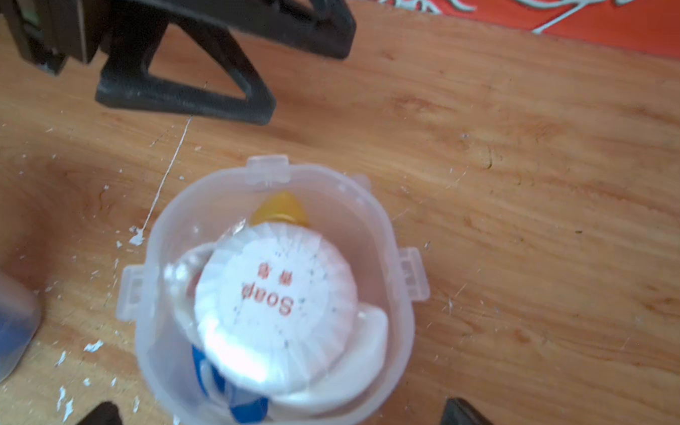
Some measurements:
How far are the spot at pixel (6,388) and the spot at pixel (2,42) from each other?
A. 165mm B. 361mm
B. 361mm

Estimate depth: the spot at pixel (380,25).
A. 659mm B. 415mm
B. 415mm

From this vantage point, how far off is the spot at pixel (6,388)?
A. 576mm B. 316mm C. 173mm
C. 173mm

